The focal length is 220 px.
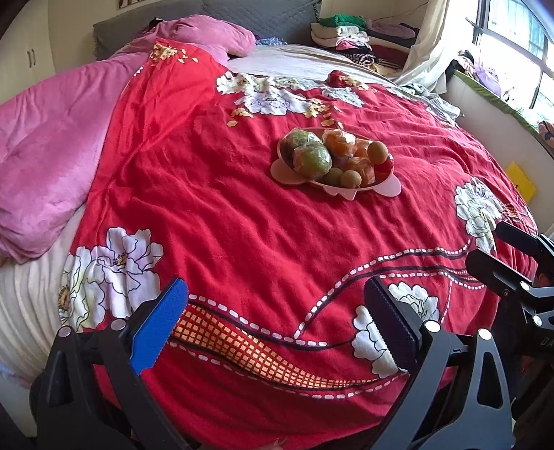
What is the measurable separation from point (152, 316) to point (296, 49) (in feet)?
5.331

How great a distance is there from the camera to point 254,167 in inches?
9.99

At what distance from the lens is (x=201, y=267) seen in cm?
16.9

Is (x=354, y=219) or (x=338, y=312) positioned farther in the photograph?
(x=354, y=219)

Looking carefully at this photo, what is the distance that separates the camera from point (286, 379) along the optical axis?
0.418 ft

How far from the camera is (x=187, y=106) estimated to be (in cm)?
34.7

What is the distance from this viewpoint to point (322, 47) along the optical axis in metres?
1.393

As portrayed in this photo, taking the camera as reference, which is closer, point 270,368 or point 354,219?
point 270,368

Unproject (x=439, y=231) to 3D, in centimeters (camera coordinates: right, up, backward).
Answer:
(19.5, -0.9, -20.9)

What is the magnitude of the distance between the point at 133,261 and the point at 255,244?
11.7 centimetres

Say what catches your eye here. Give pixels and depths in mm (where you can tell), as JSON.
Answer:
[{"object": "red floral bedspread", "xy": [221, 214], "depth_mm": 205}, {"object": "pink fruit bowl", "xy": [388, 187], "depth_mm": 232}, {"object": "pink quilt", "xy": [44, 153]}]

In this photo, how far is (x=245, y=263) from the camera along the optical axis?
0.585ft

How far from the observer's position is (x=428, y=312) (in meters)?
0.158

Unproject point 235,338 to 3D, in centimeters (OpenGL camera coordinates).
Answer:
(-2.9, -8.0, -13.9)

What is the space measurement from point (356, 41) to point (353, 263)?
5.995 feet

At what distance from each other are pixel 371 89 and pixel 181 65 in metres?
0.489

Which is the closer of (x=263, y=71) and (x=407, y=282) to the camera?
(x=407, y=282)

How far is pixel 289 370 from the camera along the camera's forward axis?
0.134 m
